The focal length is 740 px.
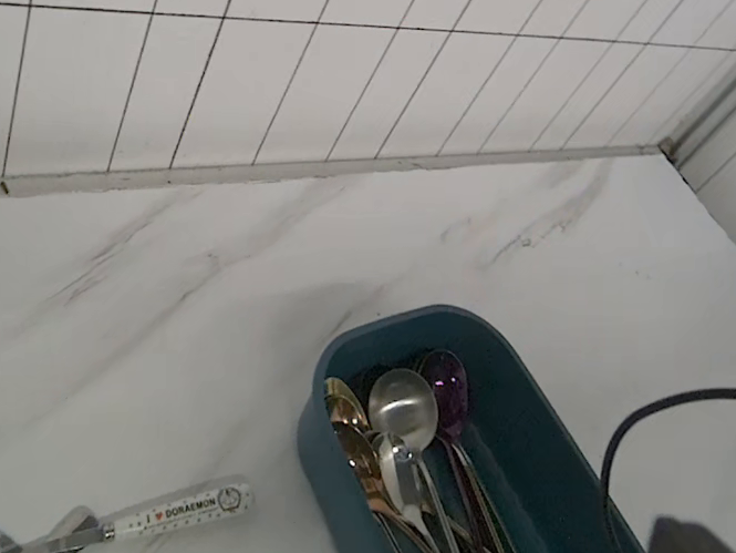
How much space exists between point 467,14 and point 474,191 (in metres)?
0.184

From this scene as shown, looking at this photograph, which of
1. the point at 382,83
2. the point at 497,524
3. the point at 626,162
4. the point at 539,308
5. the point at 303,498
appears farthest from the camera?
the point at 626,162

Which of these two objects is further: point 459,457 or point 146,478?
point 459,457

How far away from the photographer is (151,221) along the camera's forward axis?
536 mm

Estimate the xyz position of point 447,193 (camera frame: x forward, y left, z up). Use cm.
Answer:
(71.3, -7.3, 7.7)

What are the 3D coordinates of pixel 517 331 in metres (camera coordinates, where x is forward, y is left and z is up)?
(0.654, -0.120, -0.037)

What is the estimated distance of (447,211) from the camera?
0.699m

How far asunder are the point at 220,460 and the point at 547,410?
0.691 feet

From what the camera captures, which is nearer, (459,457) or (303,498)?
(303,498)

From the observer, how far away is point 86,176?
532mm

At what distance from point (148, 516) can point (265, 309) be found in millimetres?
162

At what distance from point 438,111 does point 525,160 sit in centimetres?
16.8

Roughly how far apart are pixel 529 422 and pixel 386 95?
0.269 metres

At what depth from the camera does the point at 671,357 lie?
73.0 cm

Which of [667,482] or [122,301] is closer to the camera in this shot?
[122,301]

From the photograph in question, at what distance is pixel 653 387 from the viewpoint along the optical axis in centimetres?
69.5

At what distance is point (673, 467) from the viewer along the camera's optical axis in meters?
0.652

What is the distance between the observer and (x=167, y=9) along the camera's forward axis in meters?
0.458

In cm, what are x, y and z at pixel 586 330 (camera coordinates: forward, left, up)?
(69.7, -18.6, -3.7)

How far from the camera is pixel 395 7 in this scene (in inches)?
21.76

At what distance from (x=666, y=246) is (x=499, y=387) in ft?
1.266

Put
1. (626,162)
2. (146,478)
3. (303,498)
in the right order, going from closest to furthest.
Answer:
1. (146,478)
2. (303,498)
3. (626,162)

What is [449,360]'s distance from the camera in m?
0.542
